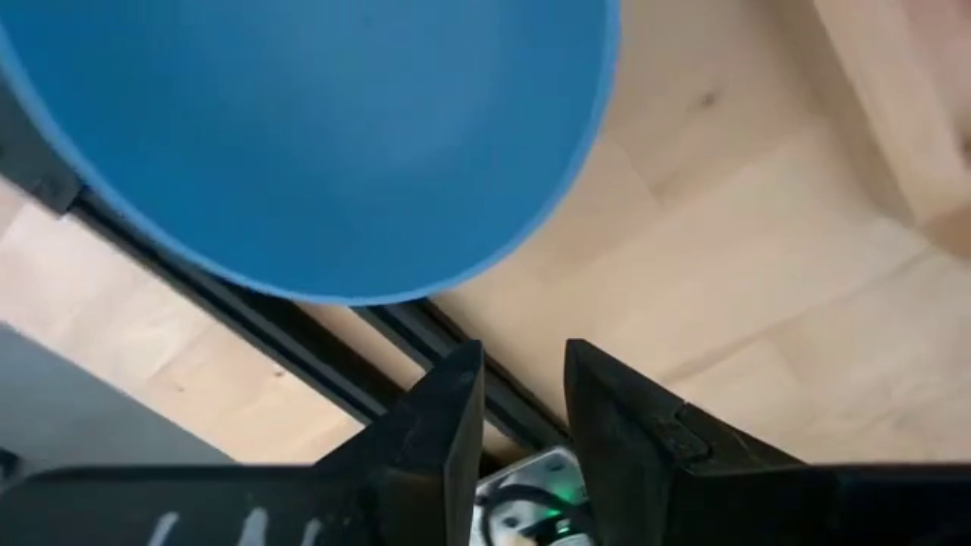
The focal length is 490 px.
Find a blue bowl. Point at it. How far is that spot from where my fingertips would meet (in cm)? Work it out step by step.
Where the fingertips would meet: at (534, 363), depth ≈ 11.0 cm
Blue bowl: at (336, 143), depth ≈ 17.0 cm
Ahead = object depth − fingertip depth = 17.0 − 11.0 = 6.0 cm
Right of the fingertips ≈ -6.3 cm
Down from the fingertips ≈ -6.6 cm
Distance = √(ahead² + right² + down²) = √(6.0² + (-6.3)² + (-6.6)²) = 10.9 cm
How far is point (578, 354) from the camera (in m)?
0.10
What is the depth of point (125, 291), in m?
0.22
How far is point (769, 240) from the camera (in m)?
0.22
